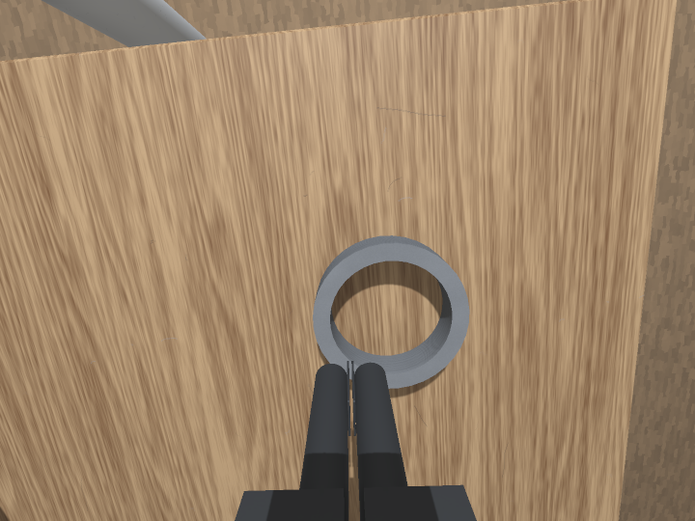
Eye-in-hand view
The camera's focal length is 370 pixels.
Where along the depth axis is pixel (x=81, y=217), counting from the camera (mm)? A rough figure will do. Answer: Roughly 238 mm.
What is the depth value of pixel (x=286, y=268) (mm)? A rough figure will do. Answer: Roughly 247 mm.
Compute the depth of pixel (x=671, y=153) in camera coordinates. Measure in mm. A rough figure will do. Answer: Roughly 1069 mm.
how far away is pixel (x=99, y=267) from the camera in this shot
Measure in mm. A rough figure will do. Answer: Roughly 247 mm.
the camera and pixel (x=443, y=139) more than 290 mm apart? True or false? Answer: False.
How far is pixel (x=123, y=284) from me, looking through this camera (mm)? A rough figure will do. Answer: Roughly 250 mm.
